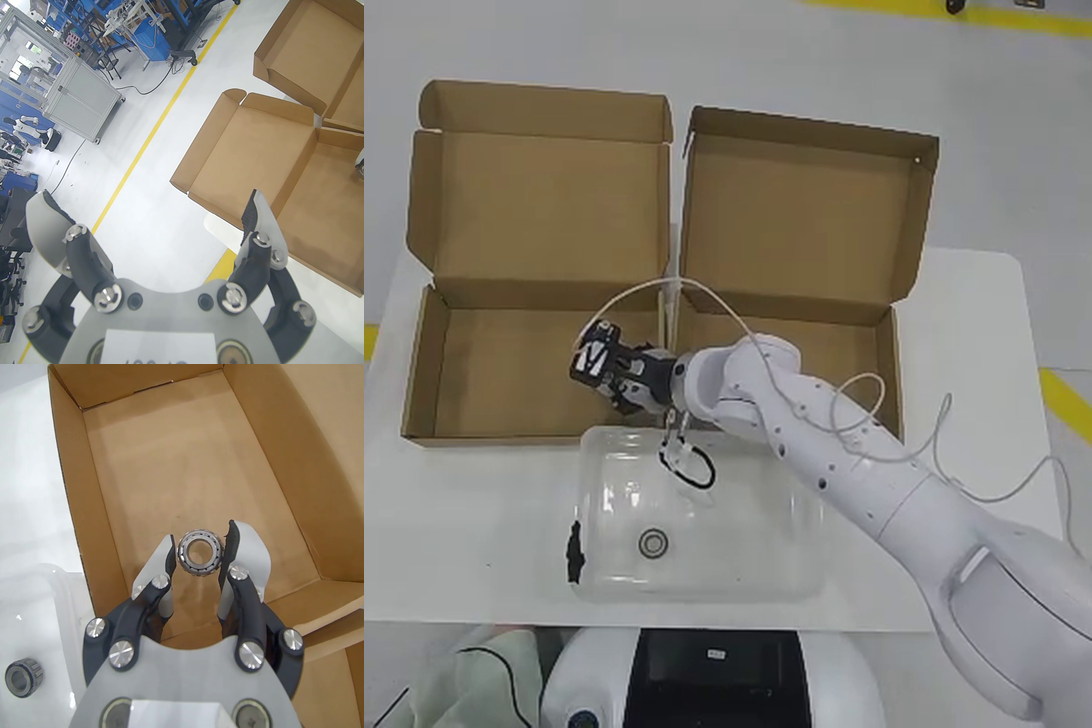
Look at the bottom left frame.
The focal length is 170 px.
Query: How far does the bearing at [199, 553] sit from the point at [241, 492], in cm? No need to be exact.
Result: 8 cm
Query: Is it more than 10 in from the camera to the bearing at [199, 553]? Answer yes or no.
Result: No
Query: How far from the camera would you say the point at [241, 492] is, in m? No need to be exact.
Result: 0.18 m
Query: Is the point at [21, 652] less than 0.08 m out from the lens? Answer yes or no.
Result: No
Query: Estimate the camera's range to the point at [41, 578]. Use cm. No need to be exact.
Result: 20 cm
